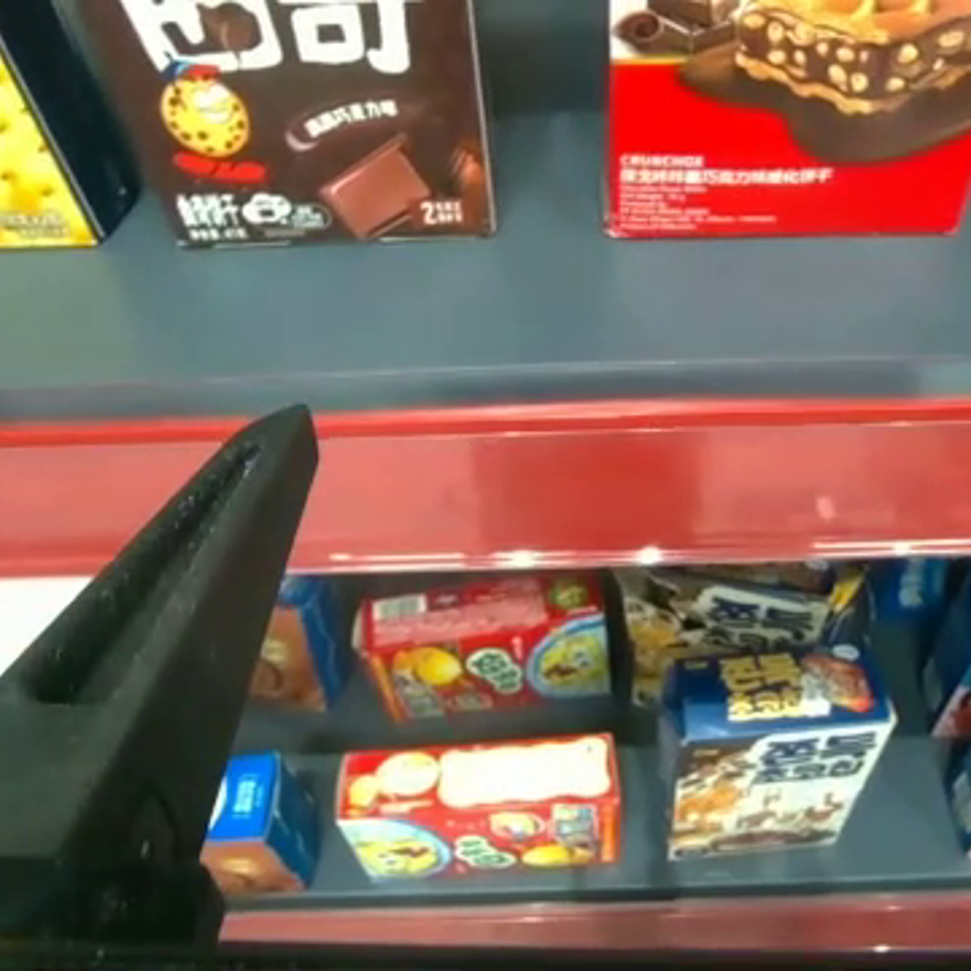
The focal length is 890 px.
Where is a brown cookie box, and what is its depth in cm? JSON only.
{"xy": [292, 109], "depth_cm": 22.2}
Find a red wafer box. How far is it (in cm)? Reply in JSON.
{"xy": [805, 109], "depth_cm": 22.0}
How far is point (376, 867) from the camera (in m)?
0.486
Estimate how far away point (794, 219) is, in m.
0.244
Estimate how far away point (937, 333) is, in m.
0.224
